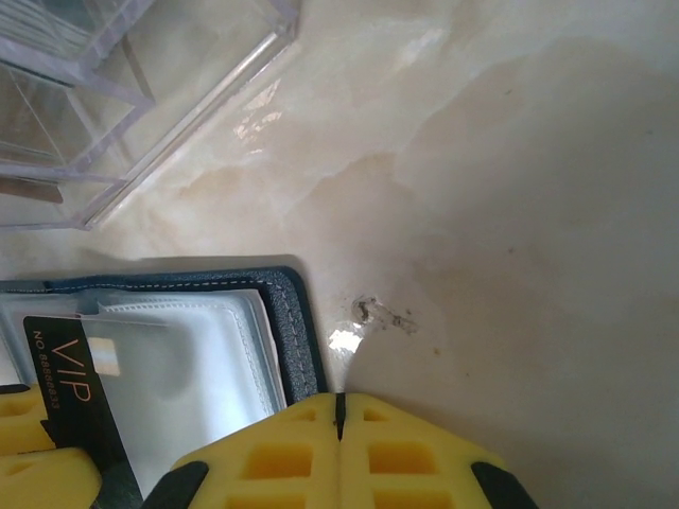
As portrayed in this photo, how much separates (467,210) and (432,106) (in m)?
0.018

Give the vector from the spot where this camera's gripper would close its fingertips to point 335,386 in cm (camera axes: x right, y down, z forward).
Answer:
(-0.2, -0.6, 0.2)

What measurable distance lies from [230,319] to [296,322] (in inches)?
0.64

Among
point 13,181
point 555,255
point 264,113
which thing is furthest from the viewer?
point 13,181

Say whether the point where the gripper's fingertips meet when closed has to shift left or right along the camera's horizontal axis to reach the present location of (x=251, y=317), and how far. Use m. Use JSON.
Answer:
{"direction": "left", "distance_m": 0.021}

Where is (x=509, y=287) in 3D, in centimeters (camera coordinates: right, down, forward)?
(2.8, 0.5, 7.0)

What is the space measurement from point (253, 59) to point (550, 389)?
83 millimetres

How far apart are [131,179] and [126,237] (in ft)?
0.058

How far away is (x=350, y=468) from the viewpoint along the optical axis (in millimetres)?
63

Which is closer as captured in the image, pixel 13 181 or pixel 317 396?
pixel 317 396

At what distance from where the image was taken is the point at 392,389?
0.087 metres

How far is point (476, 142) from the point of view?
66mm

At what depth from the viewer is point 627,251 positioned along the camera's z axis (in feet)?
0.196

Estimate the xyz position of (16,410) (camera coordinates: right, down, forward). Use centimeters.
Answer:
(-10.5, 4.9, 13.4)

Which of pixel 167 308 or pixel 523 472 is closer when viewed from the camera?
pixel 523 472

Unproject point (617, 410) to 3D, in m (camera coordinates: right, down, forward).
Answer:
(0.045, 0.024, 0.066)

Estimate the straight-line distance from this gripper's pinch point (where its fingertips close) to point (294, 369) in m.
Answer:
0.015

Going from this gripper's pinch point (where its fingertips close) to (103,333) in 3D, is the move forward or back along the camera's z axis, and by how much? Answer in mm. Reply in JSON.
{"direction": "forward", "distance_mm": 24}

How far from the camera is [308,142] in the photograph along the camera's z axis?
3.22 inches

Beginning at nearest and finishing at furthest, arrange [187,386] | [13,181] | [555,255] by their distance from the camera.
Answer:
[555,255]
[187,386]
[13,181]

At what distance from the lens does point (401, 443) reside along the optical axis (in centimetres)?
7.1

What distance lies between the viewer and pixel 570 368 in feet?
0.224

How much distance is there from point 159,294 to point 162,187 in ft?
0.091

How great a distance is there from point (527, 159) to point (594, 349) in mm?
32

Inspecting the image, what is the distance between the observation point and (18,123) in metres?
0.134

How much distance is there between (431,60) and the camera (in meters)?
0.066

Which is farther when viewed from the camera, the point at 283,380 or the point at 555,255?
the point at 283,380
